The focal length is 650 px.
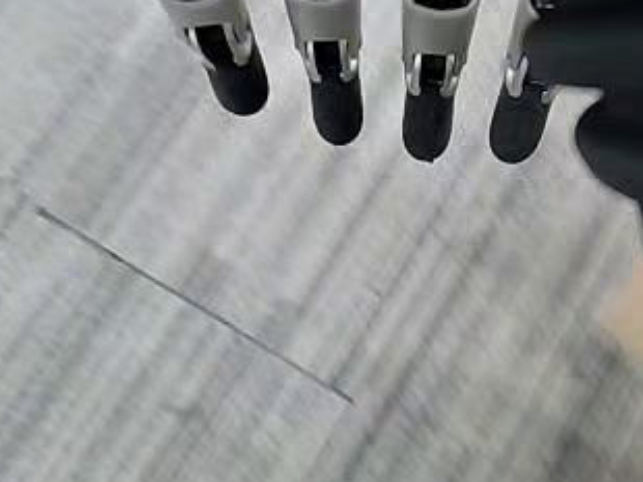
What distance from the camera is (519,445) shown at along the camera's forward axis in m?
0.457

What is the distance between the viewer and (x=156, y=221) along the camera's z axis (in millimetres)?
553

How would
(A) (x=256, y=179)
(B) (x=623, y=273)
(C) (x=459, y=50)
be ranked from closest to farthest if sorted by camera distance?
1. (C) (x=459, y=50)
2. (B) (x=623, y=273)
3. (A) (x=256, y=179)

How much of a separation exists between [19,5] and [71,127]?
0.436 feet

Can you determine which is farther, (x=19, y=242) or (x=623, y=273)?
(x=19, y=242)

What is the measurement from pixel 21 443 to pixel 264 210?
0.852 feet

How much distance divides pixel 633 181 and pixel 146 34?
23.74 inches

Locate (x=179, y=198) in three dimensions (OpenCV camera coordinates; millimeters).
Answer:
(-114, -33, 556)

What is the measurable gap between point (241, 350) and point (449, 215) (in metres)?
0.196

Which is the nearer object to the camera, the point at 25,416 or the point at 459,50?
the point at 459,50

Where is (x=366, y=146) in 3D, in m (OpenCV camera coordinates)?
(0.039, -0.077, 0.547)

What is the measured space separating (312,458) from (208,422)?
8.5cm

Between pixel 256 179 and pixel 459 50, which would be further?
pixel 256 179

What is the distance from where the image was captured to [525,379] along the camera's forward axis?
471mm

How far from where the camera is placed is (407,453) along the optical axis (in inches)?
18.40

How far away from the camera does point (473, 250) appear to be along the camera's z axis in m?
0.507

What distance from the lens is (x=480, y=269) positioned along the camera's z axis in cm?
50.2

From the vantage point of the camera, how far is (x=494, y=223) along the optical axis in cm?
51.1

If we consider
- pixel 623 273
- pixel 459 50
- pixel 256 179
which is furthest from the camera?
pixel 256 179

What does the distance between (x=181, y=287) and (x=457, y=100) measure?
0.272m

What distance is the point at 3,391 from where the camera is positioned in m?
0.527

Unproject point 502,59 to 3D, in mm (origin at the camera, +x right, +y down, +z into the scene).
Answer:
(153, -150, 553)

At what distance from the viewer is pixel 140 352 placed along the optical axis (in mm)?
520
